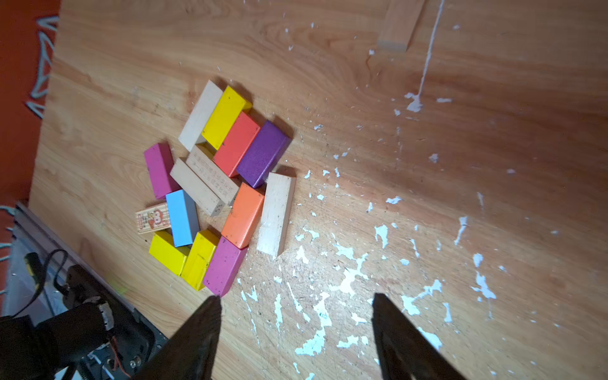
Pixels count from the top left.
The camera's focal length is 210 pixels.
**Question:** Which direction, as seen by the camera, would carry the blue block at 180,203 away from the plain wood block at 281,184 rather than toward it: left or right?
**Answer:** Left.

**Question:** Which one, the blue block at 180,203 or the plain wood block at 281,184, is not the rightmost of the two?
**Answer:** The blue block.

